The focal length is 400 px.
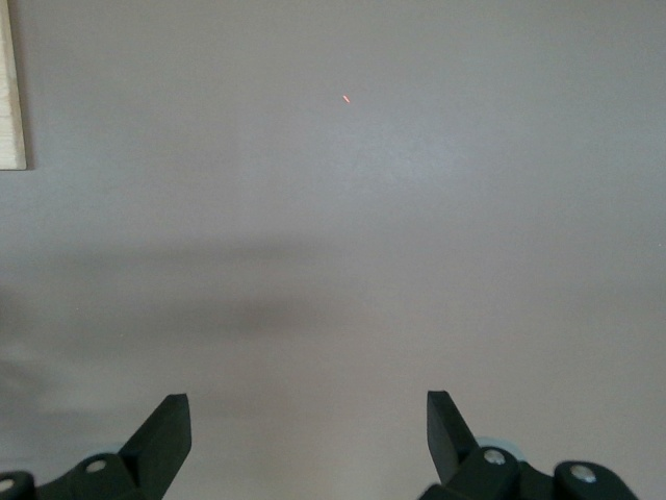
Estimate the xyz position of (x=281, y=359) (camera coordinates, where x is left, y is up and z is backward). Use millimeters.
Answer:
(76, -153, -568)

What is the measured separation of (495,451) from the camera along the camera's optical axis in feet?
0.339

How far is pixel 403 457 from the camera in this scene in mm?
596

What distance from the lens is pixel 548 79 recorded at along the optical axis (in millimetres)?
522

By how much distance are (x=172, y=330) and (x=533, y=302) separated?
0.508 metres

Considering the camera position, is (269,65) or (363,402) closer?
(269,65)

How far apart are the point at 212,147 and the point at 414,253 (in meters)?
0.303

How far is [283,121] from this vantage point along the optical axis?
52.1 centimetres

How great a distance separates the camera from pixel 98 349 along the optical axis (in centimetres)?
55.8

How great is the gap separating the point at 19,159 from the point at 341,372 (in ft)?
1.660

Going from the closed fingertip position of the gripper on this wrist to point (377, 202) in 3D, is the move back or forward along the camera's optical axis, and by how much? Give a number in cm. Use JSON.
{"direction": "forward", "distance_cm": 37.6}

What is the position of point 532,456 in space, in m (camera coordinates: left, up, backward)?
(-0.297, -0.309, -0.602)

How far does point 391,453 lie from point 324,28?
0.596 meters

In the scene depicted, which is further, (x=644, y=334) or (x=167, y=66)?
(x=644, y=334)

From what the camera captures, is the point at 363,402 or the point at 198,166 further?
the point at 363,402

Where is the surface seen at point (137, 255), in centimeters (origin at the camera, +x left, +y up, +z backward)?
(26.7, -0.5, -54.1)

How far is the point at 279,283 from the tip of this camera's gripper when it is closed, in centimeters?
39.4

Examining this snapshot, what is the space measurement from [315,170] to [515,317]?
0.347 metres

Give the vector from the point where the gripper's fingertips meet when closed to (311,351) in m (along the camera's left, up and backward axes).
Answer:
(0.023, -0.081, -0.404)

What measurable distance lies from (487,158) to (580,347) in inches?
12.04

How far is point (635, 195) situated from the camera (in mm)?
548

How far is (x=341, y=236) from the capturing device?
0.545 metres

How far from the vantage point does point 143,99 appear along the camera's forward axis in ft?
1.680

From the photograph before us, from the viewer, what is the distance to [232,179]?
1.739ft

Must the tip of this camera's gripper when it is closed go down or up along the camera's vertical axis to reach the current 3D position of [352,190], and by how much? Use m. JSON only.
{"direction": "up", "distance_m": 0.142}
